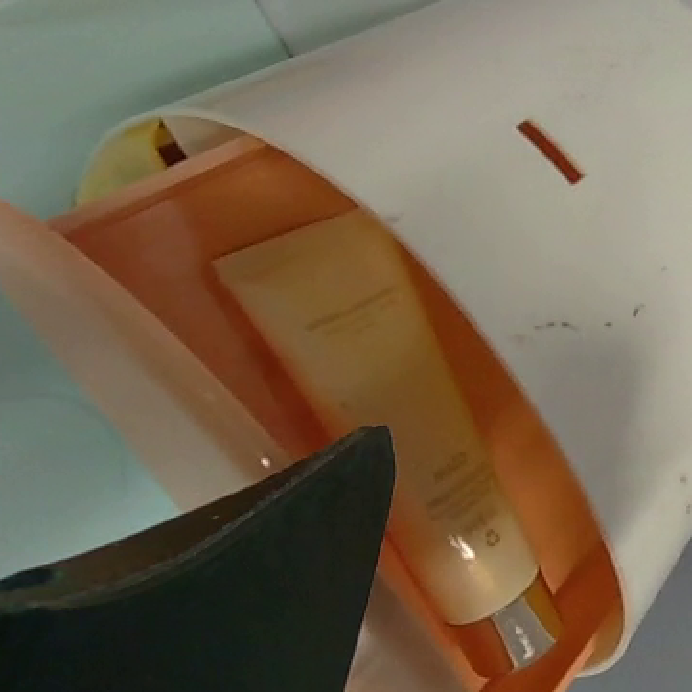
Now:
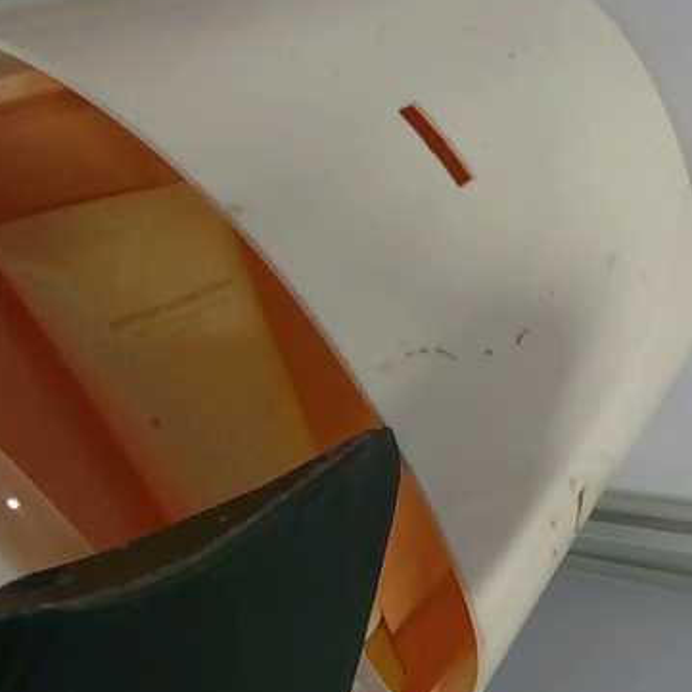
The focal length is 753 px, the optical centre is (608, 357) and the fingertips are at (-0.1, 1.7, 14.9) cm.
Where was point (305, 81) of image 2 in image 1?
[439, 112]
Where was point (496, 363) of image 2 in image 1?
[617, 334]
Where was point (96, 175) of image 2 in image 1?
[294, 210]
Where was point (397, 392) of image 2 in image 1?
[531, 361]
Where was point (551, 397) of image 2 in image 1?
[670, 365]
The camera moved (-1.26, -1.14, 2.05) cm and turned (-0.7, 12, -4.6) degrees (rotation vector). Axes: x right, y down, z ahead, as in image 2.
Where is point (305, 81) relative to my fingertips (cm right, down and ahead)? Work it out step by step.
Match in image 1: (439, 112)
Lens distortion: small, but the parallax is too slight for a reliable depth
Depth by eye ≈ 15.8 cm
Right of the camera = (x - centre x) * depth / focal length = (305 - 608) * 15.8 / 753 = -6.4 cm
Down from the camera = (y - centre y) * depth / focal length = (81 - 357) * 15.8 / 753 = -5.8 cm
From the fingertips = (right, down, depth) - fingertips = (-6.4, -5.8, 15.8) - (-0.1, 1.7, 14.9) = (-6.3, -7.5, 0.9) cm
Would the fingertips close on that exact spot? no
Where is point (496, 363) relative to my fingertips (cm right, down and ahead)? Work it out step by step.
Match in image 1: (617, 334)
Lens distortion: small
With the camera's turn undone = (617, 334) rotated by (0.7, -12, 4.6) degrees = (460, 319)
Parallax in y = 319 - 363 = -44 px
Pixels from centre = 319 - 357 = -38 px
Depth = (focal length * move down - pixels from centre * move ahead) / parallax = (753 * (-1.14) - (-38) * 2.05) / (-44) = (-858.42 - (-77.9)) / (-44) = -780.52 / (-44) = 17.7 cm
Right of the camera = (x - centre x) * depth / focal length = (496 - 608) * 17.7 / 753 = -2.6 cm
Down from the camera = (y - centre y) * depth / focal length = (363 - 357) * 17.7 / 753 = 0.1 cm
From the fingertips = (right, down, depth) - fingertips = (-2.6, 0.1, 17.7) - (-0.1, 1.7, 14.9) = (-2.5, -1.6, 2.8) cm
Would the fingertips close on that exact spot? no
